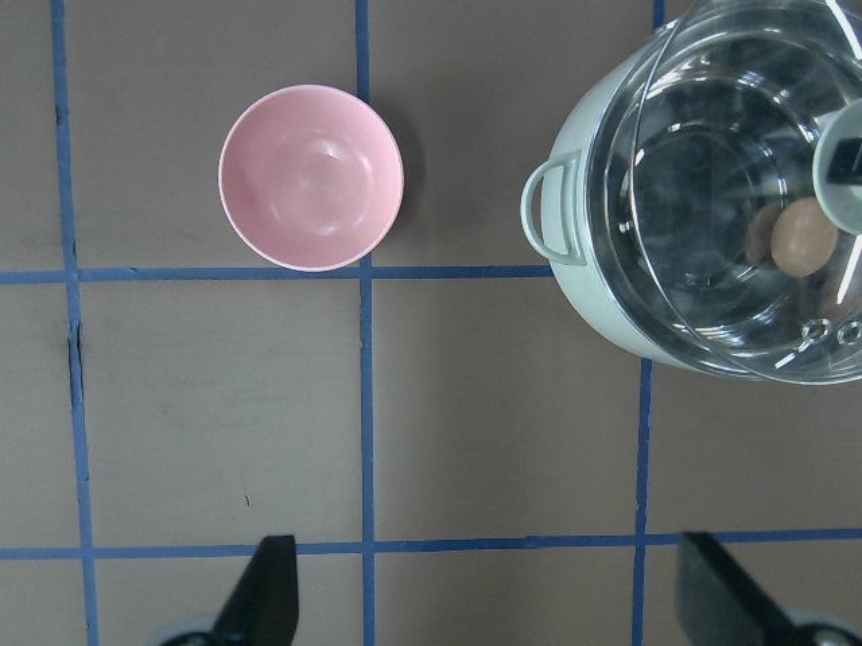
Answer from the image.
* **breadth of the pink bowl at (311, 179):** 5.2 inches.
